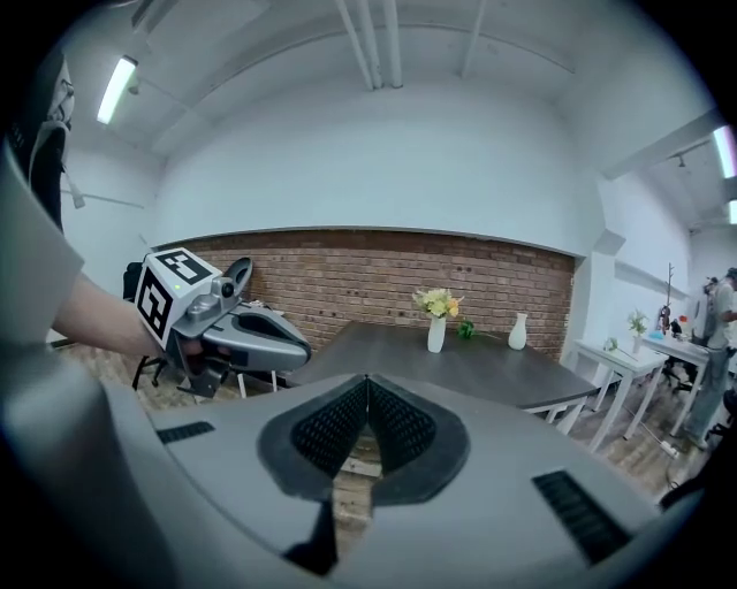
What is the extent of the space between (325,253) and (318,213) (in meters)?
0.309

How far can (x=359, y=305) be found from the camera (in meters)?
1.293

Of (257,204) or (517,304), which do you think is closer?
(517,304)

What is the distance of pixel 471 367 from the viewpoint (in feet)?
2.153

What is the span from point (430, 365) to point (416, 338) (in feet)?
1.030

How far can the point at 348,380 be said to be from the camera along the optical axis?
3.83 inches

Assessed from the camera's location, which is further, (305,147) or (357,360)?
(305,147)

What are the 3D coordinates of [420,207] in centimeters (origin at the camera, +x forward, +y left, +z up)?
(103.2, -33.8, 54.0)

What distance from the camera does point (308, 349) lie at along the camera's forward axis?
0.181m

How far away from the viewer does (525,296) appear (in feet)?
3.529

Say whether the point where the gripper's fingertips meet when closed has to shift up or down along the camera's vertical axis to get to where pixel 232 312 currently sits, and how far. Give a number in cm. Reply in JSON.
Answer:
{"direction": "up", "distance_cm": 2.5}

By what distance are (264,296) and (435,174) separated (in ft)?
5.518

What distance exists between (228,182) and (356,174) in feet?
4.322

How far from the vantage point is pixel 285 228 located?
3.988ft

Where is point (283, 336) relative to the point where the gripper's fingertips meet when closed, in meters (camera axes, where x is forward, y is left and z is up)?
(0.088, 0.095, -0.002)

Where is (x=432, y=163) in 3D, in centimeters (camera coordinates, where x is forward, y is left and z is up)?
(98.4, -43.4, 86.6)

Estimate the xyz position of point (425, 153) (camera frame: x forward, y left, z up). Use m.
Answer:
(0.982, -0.394, 0.952)

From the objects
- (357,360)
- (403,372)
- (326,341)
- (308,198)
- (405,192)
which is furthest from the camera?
(326,341)

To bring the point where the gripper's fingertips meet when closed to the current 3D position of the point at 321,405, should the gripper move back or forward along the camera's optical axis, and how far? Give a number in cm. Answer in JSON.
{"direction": "back", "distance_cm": 3.9}

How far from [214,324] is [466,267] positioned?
134.1 cm

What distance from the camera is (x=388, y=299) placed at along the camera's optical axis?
1255 mm

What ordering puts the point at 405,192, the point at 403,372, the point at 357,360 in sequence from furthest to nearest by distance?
the point at 405,192, the point at 357,360, the point at 403,372

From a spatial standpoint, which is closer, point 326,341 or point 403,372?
point 403,372

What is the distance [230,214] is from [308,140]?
3.120ft

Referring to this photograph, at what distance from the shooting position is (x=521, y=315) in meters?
0.813

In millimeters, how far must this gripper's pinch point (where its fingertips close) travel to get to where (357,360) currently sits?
651

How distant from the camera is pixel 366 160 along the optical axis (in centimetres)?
104.5
